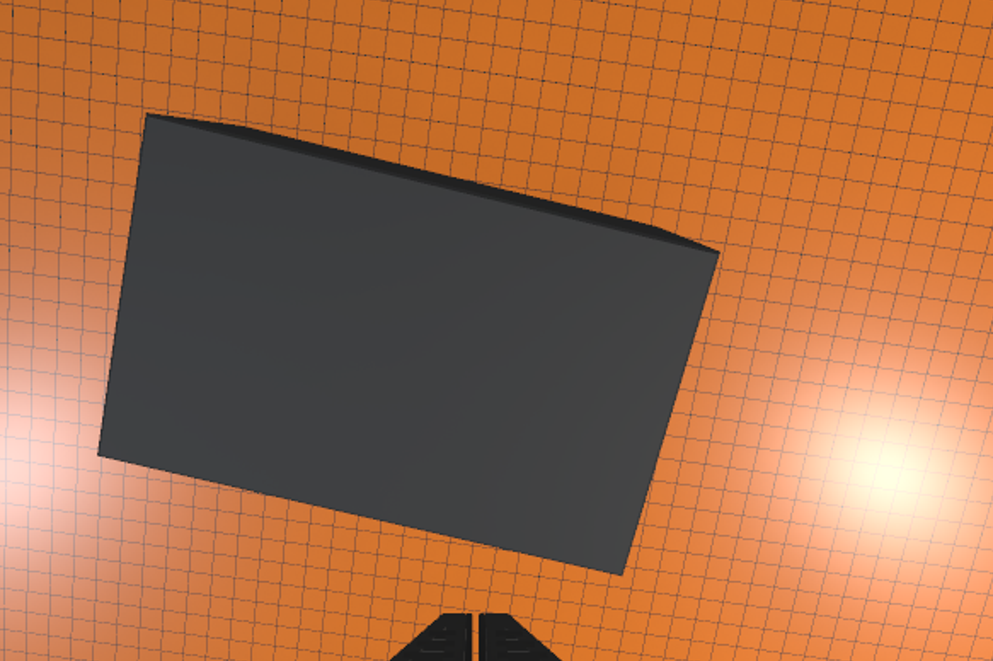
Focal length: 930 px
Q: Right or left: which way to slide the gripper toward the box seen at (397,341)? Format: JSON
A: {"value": "left"}
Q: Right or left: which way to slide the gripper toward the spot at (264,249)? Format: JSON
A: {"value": "left"}
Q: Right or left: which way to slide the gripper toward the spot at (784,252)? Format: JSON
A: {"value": "right"}
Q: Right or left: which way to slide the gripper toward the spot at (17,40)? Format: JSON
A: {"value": "left"}
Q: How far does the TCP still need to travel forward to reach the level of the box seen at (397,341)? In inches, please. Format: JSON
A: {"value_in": 3.2}
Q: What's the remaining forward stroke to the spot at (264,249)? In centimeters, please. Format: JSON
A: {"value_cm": 8.1}
